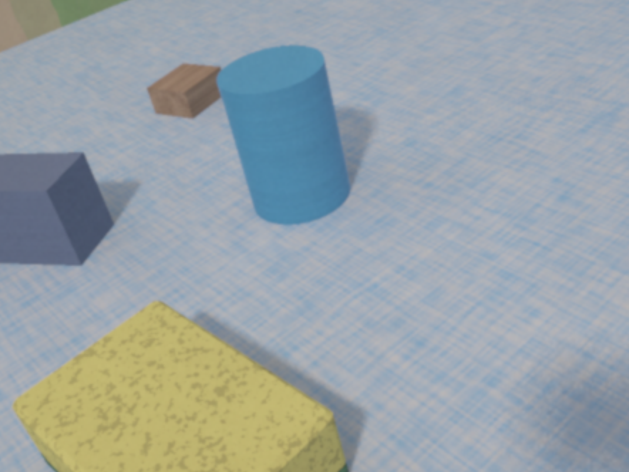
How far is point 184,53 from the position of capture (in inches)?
22.74

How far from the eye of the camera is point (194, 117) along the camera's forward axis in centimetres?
48.2

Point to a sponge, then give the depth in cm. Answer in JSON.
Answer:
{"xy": [184, 437], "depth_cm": 23.2}

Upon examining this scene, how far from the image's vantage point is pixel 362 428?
10.26 inches

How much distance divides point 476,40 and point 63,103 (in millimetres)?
291

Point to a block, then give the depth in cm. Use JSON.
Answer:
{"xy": [2, 208], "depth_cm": 36.3}

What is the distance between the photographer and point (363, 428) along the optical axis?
0.855 ft

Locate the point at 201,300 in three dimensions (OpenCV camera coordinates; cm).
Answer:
(-4.9, 2.8, 33.3)

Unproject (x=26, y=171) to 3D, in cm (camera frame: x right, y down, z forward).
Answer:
(-13.7, -3.1, 36.7)

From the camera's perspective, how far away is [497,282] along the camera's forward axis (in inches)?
12.01

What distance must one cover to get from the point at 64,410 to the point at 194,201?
16.8 cm

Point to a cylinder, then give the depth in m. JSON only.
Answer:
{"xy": [286, 132], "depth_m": 0.336}

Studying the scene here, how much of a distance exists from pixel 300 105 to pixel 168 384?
13.9cm

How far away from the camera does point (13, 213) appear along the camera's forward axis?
1.192ft

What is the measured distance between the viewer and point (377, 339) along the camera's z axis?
29.3 cm

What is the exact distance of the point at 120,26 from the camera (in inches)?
25.95
